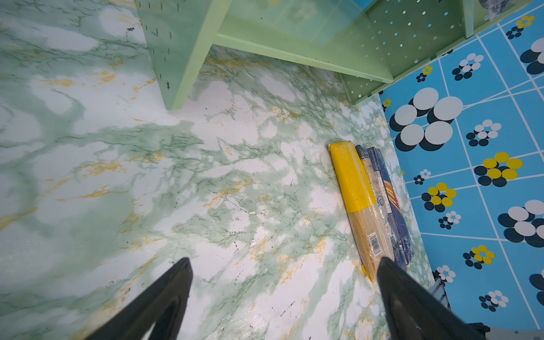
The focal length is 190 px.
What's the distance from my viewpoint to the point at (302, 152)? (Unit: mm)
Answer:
It's 368mm away.
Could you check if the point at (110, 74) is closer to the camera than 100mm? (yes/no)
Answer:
no
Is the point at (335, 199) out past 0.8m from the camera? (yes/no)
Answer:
no
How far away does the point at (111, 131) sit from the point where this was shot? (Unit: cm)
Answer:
The depth is 18.9cm.
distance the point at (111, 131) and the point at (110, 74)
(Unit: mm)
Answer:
roughly 62mm
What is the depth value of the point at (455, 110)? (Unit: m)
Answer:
Depth: 0.641m.
